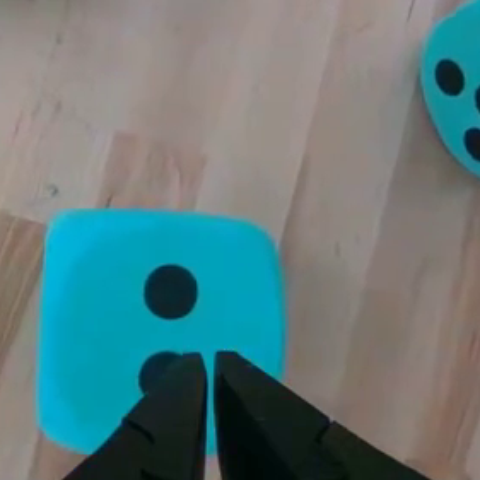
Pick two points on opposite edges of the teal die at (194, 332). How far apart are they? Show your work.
Physical size: about 7.7 cm
Endpoints: (40, 332), (284, 332)
Apparent size = 284 - 40 = 244 px
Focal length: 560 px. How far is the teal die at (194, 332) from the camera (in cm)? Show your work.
Depth = focal length * physical size / apparent size = 560 * 7.7 / 244 = 17.7 cm
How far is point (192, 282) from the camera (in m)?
0.17
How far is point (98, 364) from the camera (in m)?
0.17
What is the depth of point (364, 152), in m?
0.26
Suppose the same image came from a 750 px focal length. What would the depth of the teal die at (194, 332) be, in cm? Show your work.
Depth = focal length * physical size / apparent size = 750 * 7.7 / 244 = 23.7 cm
